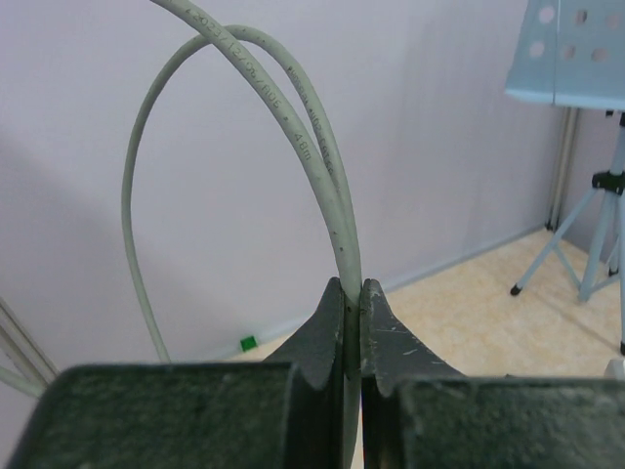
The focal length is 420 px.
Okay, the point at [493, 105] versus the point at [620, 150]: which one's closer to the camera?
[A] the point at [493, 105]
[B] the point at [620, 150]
[B]
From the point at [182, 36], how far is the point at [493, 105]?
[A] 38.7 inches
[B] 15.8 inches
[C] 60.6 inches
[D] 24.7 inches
[D]
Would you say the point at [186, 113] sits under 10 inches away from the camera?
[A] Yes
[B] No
[B]
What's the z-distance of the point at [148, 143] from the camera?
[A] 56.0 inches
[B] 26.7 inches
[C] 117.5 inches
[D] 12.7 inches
[B]
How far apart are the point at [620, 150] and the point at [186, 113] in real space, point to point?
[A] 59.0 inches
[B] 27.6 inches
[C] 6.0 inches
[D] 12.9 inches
[B]
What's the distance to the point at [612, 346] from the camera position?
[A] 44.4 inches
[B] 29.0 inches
[B]
